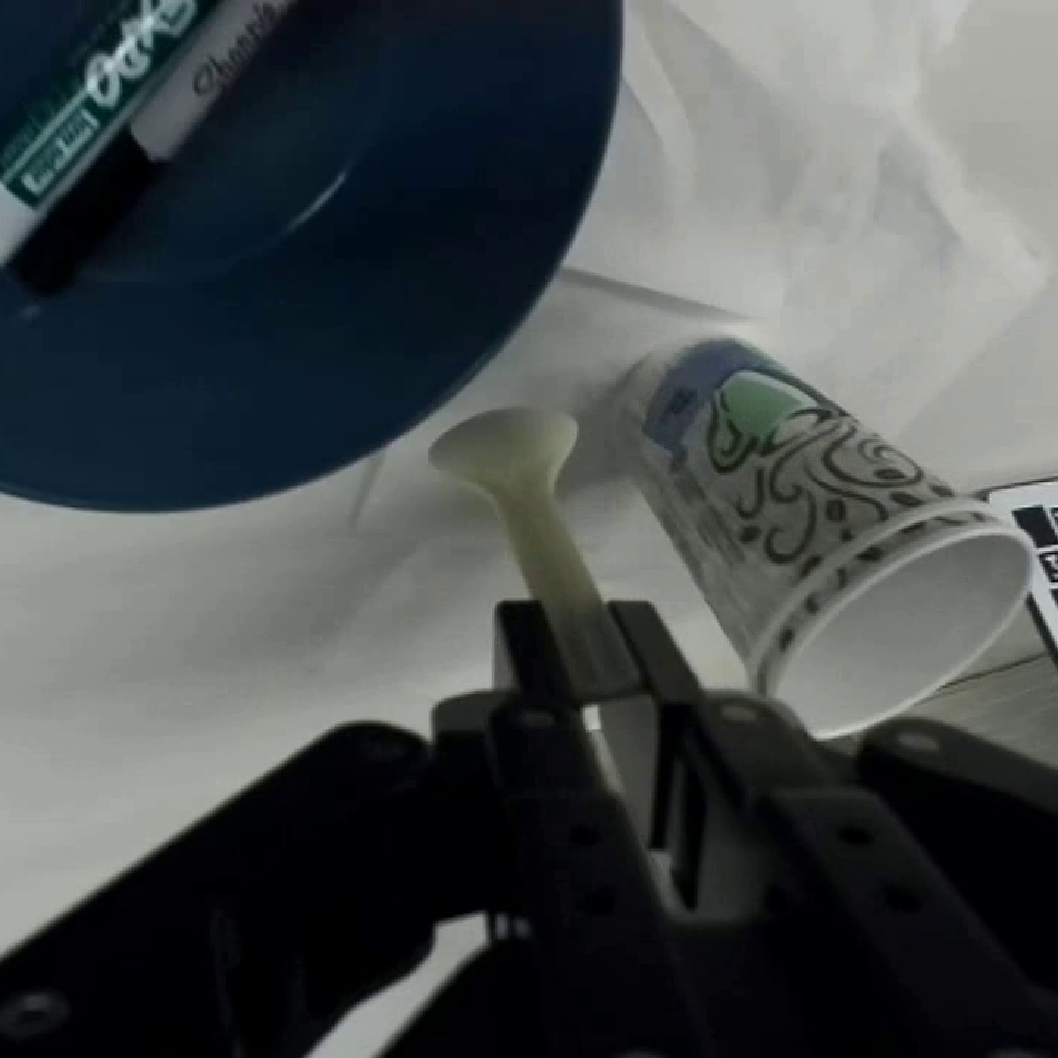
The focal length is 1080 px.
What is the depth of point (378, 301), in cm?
28.4
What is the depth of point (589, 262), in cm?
34.0
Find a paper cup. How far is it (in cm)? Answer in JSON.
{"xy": [860, 570], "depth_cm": 28.9}
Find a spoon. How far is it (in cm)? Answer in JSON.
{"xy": [501, 453], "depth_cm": 19.7}
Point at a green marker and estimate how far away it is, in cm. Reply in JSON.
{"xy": [11, 185], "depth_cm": 24.5}
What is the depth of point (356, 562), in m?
0.401
